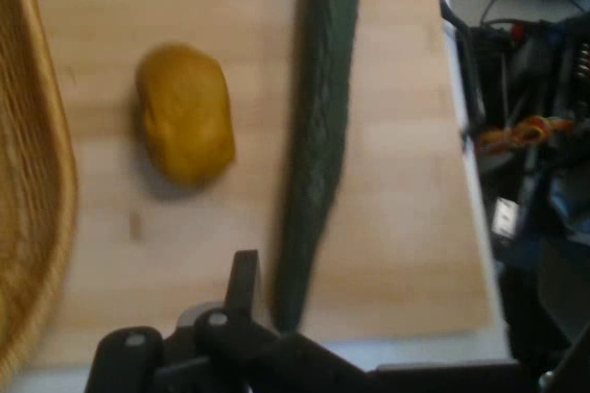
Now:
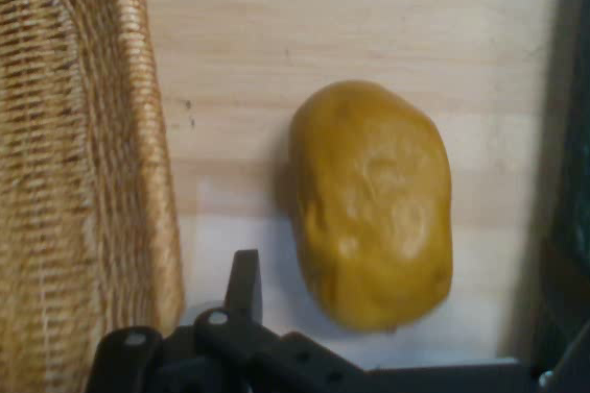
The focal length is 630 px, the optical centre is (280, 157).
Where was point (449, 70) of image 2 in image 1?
[235, 39]
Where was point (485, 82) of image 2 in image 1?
[257, 45]
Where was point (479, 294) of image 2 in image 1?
[260, 168]
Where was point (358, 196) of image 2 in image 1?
[174, 105]
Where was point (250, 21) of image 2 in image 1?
[107, 16]
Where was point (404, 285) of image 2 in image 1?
[204, 152]
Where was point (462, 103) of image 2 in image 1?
[244, 58]
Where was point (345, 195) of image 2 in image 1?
[166, 105]
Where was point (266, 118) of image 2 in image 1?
[123, 75]
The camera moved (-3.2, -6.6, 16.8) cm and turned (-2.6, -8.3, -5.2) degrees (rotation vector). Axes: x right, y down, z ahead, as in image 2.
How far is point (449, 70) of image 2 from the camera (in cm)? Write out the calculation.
Match in image 1: (235, 39)
Lens distortion: small
Corrected for the turn = (235, 39) rotated by (2.6, 8.3, 5.2) degrees = (339, 9)
Shift in x = 339 - 449 = -110 px
Pixels from centre = 339 - 280 = 59 px
Depth = (focal length * move right - pixels from centre * move ahead) / shift = (630 * (-3.2) - 59 * 16.8) / (-110) = (-2016 - 991.2) / (-110) = -3007.2 / (-110) = 27.3 cm
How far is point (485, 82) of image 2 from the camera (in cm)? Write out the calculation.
Match in image 1: (257, 45)
Lens distortion: small
Corrected for the turn = (257, 45) rotated by (2.6, 8.3, 5.2) degrees = (360, 17)
Shift in x = 360 - 485 = -125 px
Pixels from centre = 360 - 280 = 80 px
Depth = (focal length * move right - pixels from centre * move ahead) / shift = (630 * (-3.2) - 80 * 16.8) / (-125) = (-2016 - 1344) / (-125) = -3360 / (-125) = 26.9 cm
